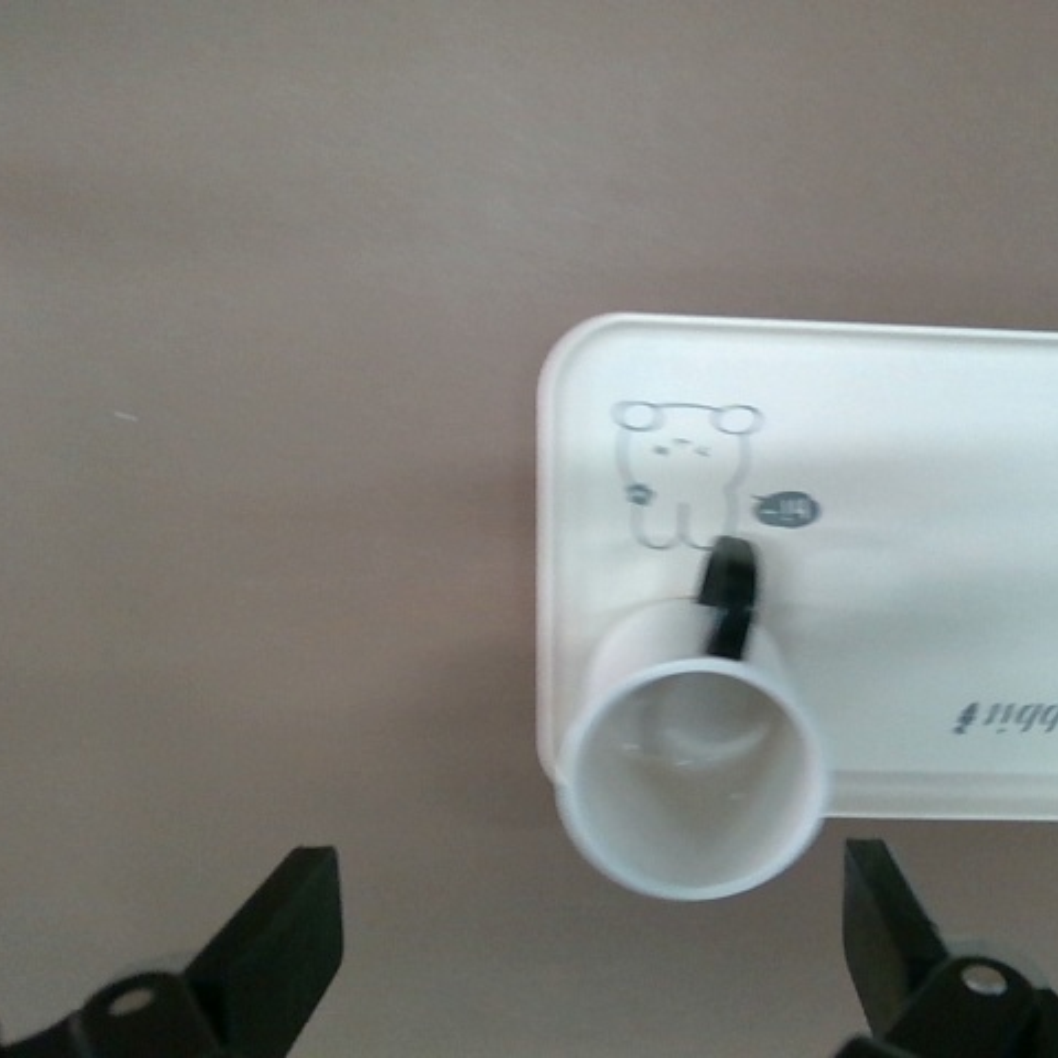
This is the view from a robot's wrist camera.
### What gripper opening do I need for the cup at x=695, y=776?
Maybe 8.8 centimeters.

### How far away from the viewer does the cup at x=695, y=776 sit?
Somewhere near 38.8 centimeters.

